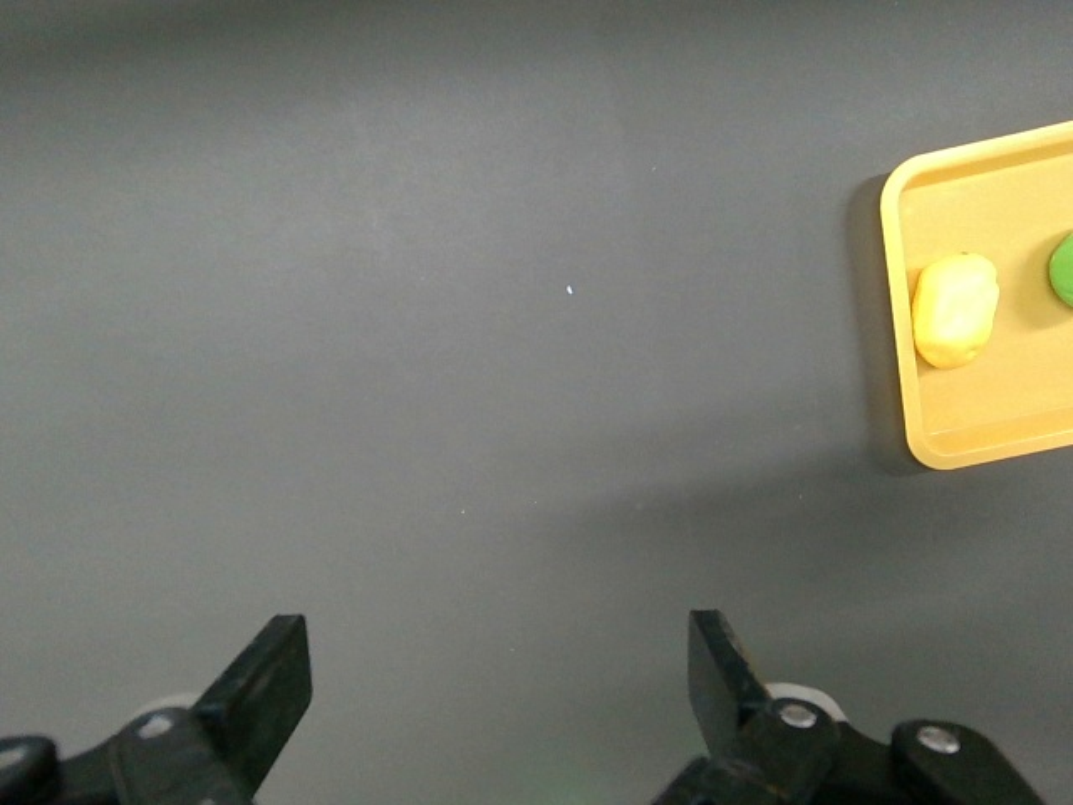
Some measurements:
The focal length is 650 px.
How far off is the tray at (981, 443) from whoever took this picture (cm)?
55 cm
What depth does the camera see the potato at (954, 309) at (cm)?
50 cm
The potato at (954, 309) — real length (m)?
0.09 m
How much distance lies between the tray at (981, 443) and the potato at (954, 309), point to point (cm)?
13 cm
